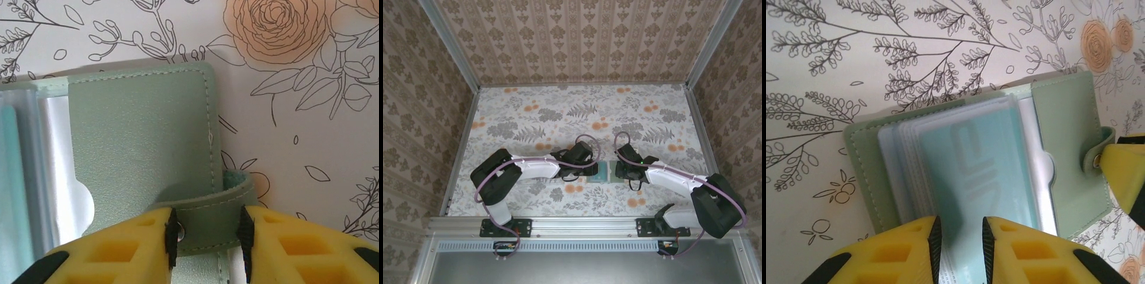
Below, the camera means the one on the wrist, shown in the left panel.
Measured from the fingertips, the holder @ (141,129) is 0.04 meters away.
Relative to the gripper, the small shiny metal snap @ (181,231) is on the left.
